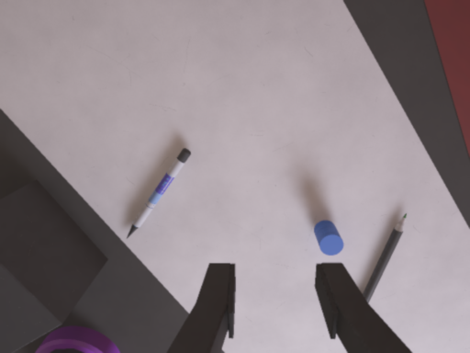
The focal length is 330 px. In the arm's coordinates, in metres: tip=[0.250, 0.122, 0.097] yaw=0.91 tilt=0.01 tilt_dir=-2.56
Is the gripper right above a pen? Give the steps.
Pen: at (160, 189)
Spot straight below the gripper: (260, 153)
Offset right in the image ≈ -0.086 m
Offset up in the image ≈ -0.029 m
Image right, in the arm's axes = (cos(yaw), sin(yaw)) = (cos(0.91), sin(0.91)) = (0.614, 0.790)
Image up, in the arm's axes = (-sin(yaw), cos(yaw)) = (-0.790, 0.614)
Move = offset right * image right + offset up * image up = -0.086 * (0.614, 0.790) + (-0.029) * (-0.790, 0.614) = (-0.030, -0.086) m
Goal = tip + move = (0.250, 0.122) + (-0.030, -0.086) = (0.220, 0.036) m
Length of the move = sqrt((-0.030)^2 + (-0.086)^2) = 0.091 m
Lined up (within 0.02 m)? 0.091 >= 0.02, so no
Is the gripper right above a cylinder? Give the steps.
Cylinder: at (328, 237)
Spot straight below the gripper: (260, 153)
Offset right in the image ≈ 0.055 m
Offset up in the image ≈ -0.065 m
Image right, in the arm's axes = (cos(yaw), sin(yaw)) = (cos(0.91), sin(0.91)) = (0.614, 0.790)
Image up, in the arm's axes = (-sin(yaw), cos(yaw)) = (-0.790, 0.614)
Move = offset right * image right + offset up * image up = 0.055 * (0.614, 0.790) + (-0.065) * (-0.790, 0.614) = (0.085, 0.004) m
Goal = tip + move = (0.250, 0.122) + (0.085, 0.004) = (0.335, 0.126) m
Length of the move = sqrt(0.085^2 + 0.004^2) = 0.085 m
Lined up (within 0.02 m)? 0.085 >= 0.02, so no
